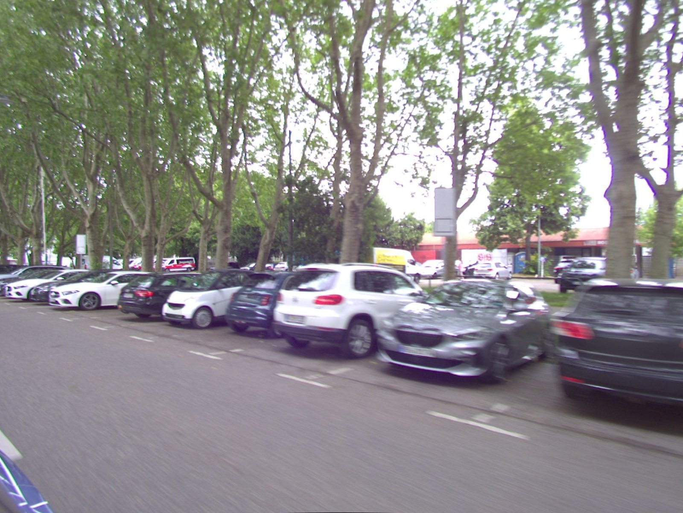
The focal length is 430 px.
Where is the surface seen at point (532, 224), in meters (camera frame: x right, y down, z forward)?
(15.22, -2.46, 33.82)

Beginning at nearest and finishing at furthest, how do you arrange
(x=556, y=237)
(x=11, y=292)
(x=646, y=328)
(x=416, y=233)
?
(x=646, y=328) → (x=11, y=292) → (x=556, y=237) → (x=416, y=233)

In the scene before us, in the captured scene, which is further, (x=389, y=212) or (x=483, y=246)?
(x=483, y=246)

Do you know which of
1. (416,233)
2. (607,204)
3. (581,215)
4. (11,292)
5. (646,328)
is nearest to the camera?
(646,328)

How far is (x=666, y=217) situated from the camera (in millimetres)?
29685

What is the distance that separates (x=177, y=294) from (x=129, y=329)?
142 cm

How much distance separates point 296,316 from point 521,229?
30.5 metres

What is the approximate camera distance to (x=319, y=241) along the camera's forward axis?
23288 mm

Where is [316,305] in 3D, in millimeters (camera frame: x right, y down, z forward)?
(-436, 812, 7336)

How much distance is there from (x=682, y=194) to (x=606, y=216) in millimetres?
7372

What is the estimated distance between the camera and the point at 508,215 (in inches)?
1361

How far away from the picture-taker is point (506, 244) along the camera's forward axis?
4194 centimetres

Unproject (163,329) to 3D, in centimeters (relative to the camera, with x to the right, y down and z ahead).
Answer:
(-463, 183, 1107)

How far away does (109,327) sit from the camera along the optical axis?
1100 centimetres

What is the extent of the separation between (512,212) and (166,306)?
99.0 ft

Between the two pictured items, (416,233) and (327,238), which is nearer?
(327,238)

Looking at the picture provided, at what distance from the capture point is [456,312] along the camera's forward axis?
6.30 metres

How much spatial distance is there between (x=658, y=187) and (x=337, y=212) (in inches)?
961

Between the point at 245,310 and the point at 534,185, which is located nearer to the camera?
the point at 245,310

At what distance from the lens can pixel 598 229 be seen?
4141 centimetres

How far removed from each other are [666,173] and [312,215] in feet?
85.6

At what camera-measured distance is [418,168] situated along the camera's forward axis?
28608 mm

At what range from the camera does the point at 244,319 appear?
31.4ft
